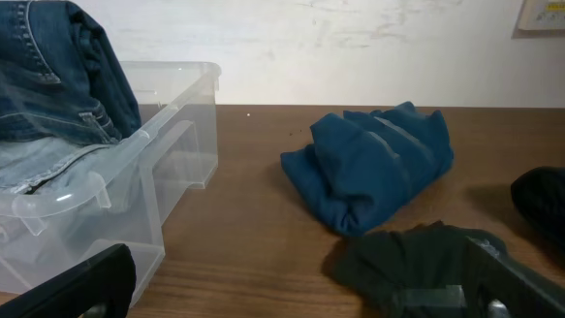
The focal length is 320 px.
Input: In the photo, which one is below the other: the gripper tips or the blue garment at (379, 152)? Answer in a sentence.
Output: In the photo, the gripper tips are below the blue garment at (379, 152).
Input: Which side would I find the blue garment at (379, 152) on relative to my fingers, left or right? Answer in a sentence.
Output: With the gripper as reference, the blue garment at (379, 152) sits to the right.
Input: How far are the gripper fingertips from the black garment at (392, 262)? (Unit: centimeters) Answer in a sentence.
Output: The gap between the jaw tips and the black garment at (392, 262) is about 19.4 centimeters.
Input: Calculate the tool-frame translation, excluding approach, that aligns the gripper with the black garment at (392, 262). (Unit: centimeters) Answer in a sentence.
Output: It's 8.9 centimeters right and 12.1 centimeters down in the gripper's frame.
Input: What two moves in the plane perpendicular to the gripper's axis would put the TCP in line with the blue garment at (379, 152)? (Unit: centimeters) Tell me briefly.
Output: It's 9.2 centimeters right and 6.1 centimeters down.
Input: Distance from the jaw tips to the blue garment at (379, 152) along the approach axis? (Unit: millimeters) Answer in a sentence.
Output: In the gripper's forward direction, the gap from the tips to the blue garment at (379, 152) measures 204 millimeters.
